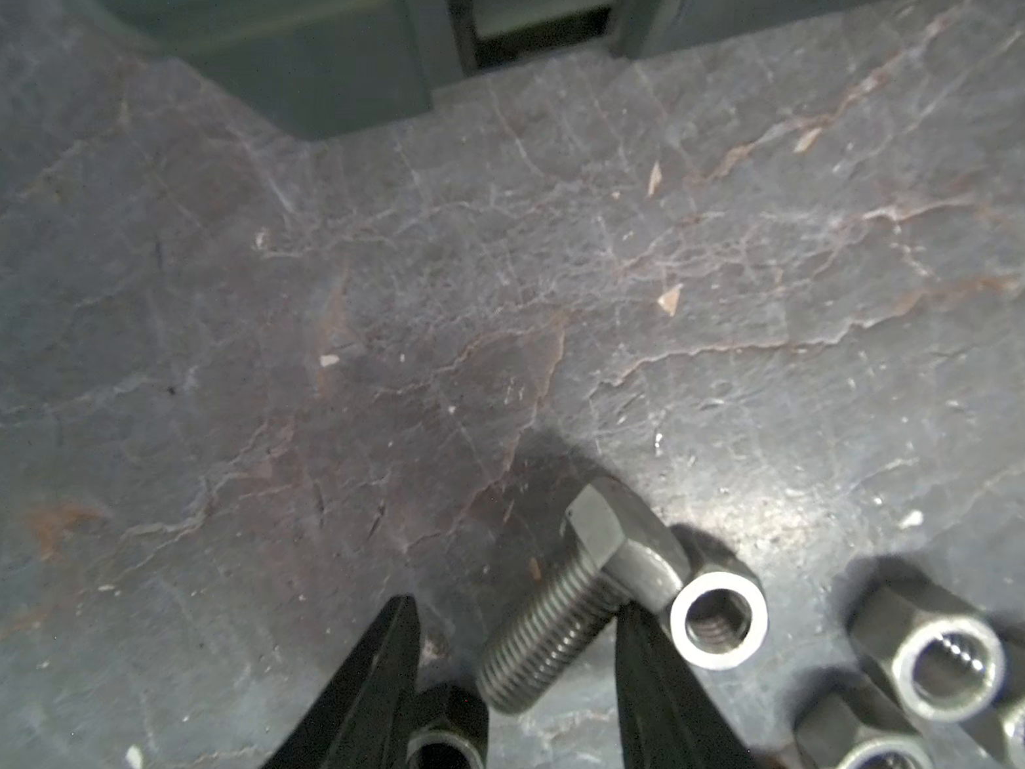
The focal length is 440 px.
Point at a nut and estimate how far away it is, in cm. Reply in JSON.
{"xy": [929, 645], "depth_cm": 10.1}
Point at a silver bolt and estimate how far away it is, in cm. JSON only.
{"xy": [623, 563], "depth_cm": 8.1}
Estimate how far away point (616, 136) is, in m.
0.093
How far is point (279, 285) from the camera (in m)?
0.097
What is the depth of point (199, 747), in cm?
10.9
